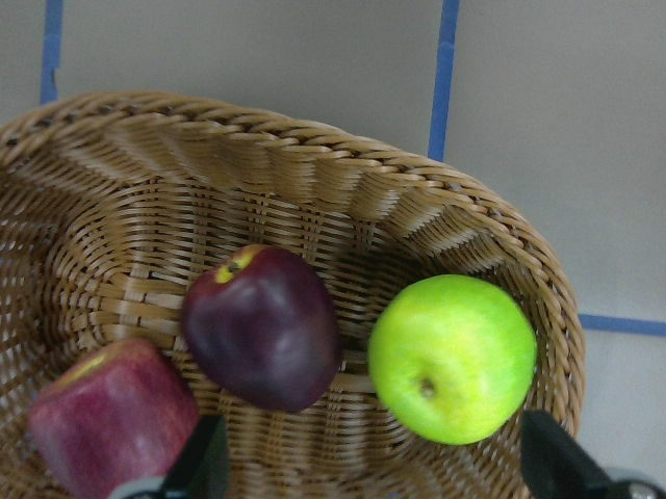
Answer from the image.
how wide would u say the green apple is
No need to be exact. 79 millimetres.
